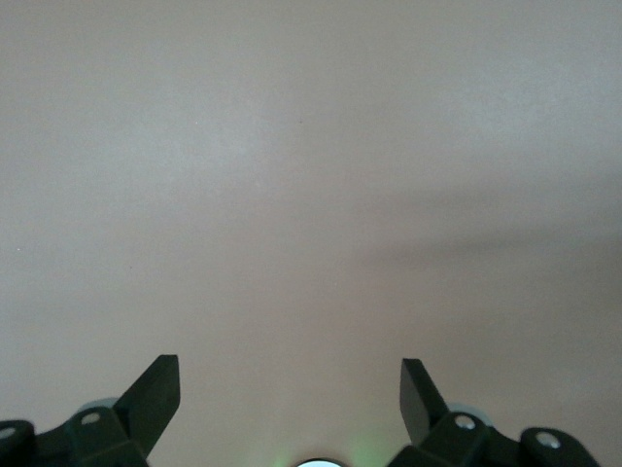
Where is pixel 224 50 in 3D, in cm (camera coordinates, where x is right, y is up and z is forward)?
(-13.6, 28.6, 57.2)

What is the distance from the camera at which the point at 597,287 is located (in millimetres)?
620

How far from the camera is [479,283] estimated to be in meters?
0.625

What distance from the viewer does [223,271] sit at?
63.4cm

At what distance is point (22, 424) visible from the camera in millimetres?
113

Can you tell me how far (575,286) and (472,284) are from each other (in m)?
0.171

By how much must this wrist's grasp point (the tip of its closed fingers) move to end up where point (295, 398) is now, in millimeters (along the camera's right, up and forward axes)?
(-22, -225, 507)

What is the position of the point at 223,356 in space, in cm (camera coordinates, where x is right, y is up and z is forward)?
(-16.0, -20.9, 66.1)

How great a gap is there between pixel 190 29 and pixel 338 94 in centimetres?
24.6

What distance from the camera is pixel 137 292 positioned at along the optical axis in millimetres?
645

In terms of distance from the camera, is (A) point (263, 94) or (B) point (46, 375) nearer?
(A) point (263, 94)

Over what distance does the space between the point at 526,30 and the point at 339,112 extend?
30.0 centimetres

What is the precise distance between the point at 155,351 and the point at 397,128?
55.9 centimetres

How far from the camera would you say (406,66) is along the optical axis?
569 millimetres

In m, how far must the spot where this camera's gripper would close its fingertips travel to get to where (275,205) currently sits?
0.465

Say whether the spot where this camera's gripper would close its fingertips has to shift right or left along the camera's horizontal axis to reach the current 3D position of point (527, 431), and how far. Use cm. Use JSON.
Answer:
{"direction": "right", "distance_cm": 6.8}

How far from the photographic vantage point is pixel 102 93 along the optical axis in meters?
0.588

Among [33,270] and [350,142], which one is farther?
[33,270]

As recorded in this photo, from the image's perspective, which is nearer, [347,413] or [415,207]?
[415,207]

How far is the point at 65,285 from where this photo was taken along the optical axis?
2.119 ft

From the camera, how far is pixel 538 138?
58.2cm

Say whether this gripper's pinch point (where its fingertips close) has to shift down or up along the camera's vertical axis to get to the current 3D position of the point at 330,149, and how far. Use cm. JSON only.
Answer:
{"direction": "up", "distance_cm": 20.1}

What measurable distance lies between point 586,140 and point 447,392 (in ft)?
1.544

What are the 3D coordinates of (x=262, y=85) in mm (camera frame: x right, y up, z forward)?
(-79, 235, 580)

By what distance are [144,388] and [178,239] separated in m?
0.533
